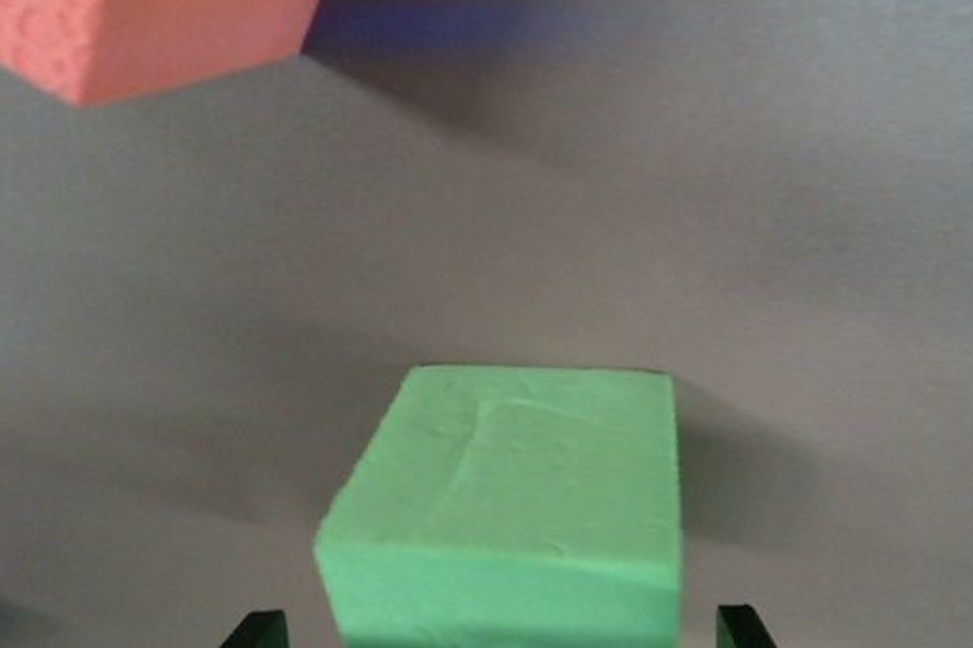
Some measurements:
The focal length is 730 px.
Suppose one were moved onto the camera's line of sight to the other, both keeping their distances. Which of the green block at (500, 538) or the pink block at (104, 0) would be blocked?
The green block.

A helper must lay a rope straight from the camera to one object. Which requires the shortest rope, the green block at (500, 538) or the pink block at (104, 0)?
The pink block.

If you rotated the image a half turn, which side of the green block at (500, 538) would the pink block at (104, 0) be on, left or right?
Right.

